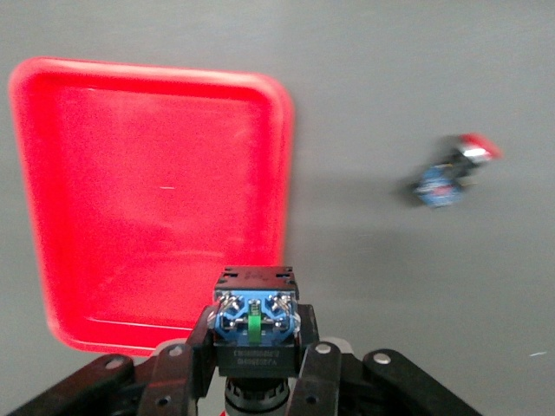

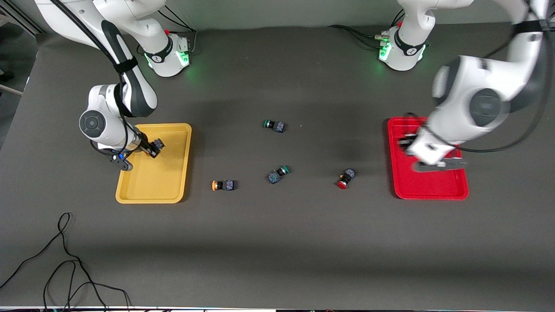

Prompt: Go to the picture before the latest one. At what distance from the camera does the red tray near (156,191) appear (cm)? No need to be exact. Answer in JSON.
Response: {"result_cm": 37}

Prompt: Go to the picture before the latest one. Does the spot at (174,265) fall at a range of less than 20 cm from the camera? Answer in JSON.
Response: {"result": false}

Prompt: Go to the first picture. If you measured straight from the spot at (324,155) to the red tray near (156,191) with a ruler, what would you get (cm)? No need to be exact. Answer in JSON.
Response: {"result_cm": 19}

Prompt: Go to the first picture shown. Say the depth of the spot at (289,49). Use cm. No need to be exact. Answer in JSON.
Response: {"result_cm": 32}

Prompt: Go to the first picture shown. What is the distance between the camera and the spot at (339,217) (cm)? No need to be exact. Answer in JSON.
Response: {"result_cm": 38}

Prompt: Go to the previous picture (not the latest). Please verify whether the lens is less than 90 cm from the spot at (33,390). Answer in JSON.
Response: {"result": true}

